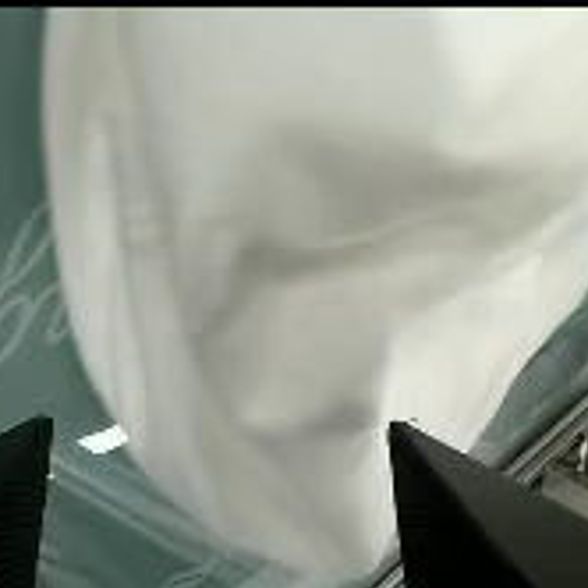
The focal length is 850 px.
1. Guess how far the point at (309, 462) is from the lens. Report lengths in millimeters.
319 millimeters
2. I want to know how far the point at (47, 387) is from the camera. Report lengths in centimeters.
21.7 centimeters
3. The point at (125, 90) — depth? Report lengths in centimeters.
22.0 centimeters
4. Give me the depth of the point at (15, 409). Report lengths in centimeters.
21.0 centimeters
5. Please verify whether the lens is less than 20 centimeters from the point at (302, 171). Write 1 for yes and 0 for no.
0
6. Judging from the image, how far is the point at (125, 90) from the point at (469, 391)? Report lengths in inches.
10.0 inches
